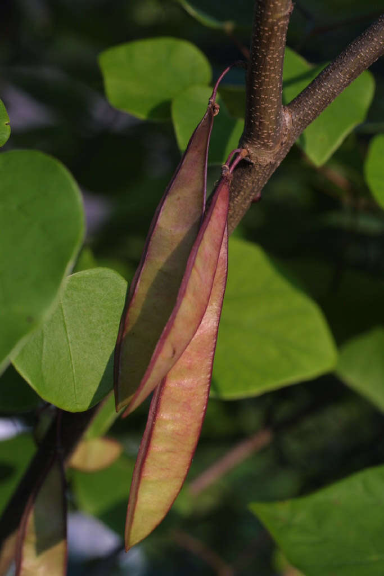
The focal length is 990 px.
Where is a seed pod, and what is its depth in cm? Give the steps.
Location: (176, 422)
Endpoints: (127, 549), (226, 231)
Span in pixels = √((226 − 127)² + (549 − 231)²) = 333 px
Physical span ≈ 8.0 cm
Depth = focal length × physical span / span in pixels = 990 × 8.0 / 333 = 23.8 cm
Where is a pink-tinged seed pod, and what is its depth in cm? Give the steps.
Location: (162, 262)
Endpoints: (116, 408), (226, 69)
Span in pixels = √((226 − 116)² + (408 − 69)²) = 356 px
Physical span ≈ 8.2 cm
Depth = focal length × physical span / span in pixels = 990 × 8.2 / 356 = 22.8 cm
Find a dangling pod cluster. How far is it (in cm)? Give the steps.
Location: (172, 326)
Endpoints: (138, 540), (224, 70)
Span in pixels = √((224 − 138)² + (540 − 70)²) = 478 px
Physical span ≈ 11.0 cm
Depth = focal length × physical span / span in pixels = 990 × 11.0 / 478 = 22.8 cm
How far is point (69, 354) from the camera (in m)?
0.236
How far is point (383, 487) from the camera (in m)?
0.302
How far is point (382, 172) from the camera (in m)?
0.314
